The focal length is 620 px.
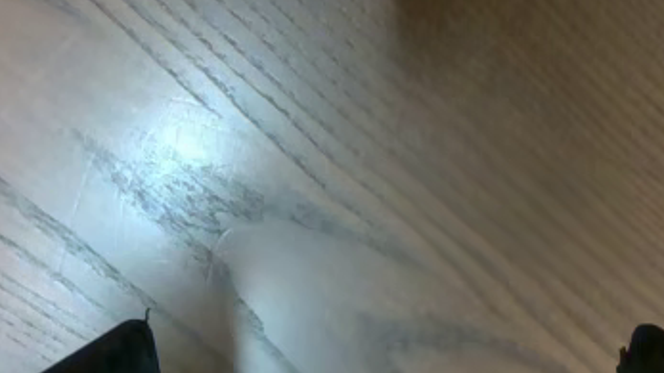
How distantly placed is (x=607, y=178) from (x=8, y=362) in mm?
240

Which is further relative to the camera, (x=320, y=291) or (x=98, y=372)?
(x=320, y=291)

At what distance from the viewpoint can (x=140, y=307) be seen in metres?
0.247

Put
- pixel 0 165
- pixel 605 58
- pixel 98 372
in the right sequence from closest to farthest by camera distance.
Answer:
1. pixel 98 372
2. pixel 605 58
3. pixel 0 165

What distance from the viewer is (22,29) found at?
21.1 centimetres

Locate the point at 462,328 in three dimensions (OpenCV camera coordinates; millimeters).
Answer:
(51, 55, 244)

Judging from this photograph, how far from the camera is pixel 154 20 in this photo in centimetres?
20.7

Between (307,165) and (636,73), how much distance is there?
0.120 meters

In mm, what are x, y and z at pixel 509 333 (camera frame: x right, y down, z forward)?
(70, 58, 243)

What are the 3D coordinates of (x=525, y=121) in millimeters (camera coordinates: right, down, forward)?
(68, -23, 213)

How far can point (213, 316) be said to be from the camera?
0.812 feet

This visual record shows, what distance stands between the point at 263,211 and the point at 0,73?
0.099 metres

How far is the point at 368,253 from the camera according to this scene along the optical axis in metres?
0.234

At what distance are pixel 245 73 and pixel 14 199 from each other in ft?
0.317

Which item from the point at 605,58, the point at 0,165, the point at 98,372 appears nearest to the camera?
the point at 98,372

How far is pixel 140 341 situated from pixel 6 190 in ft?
0.539

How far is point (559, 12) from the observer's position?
19.9 centimetres

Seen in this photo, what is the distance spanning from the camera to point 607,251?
0.750 ft

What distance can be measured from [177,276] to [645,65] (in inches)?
7.32

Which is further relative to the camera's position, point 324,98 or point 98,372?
point 324,98

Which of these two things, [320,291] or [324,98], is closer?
[324,98]

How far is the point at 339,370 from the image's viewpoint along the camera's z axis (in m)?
0.254

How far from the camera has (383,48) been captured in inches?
8.13
